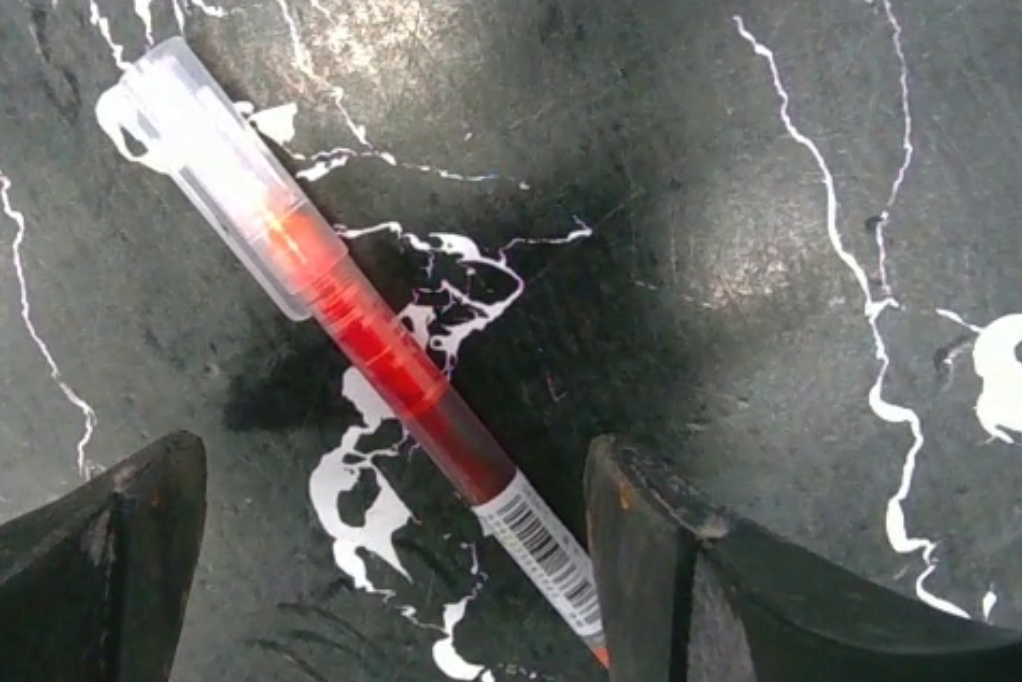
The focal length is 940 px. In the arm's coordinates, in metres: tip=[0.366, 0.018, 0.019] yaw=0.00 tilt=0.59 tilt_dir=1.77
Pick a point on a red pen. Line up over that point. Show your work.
Red pen: pixel (168, 106)
Going straight down, the gripper lands at: (398, 436)
Offset right in the image ~ -0.031 m
Offset up in the image ~ 0.054 m
Image right, in the arm's axes = (cos(yaw), sin(yaw)) = (cos(0.00), sin(0.00)) = (1.000, 0.000)
Image up, in the arm's axes = (-sin(yaw), cos(yaw)) = (0.000, 1.000)
Move = offset right * image right + offset up * image up = -0.031 * (1.000, 0.000) + 0.054 * (0.000, 1.000) = (-0.031, 0.054) m
New position = tip + move = (0.366, 0.018) + (-0.031, 0.054) = (0.335, 0.072) m
Distance to move = sqrt((-0.031)**2 + 0.054**2) = 0.062 m
Already lined up (within 0.02 m)? 0.062 >= 0.02, so no
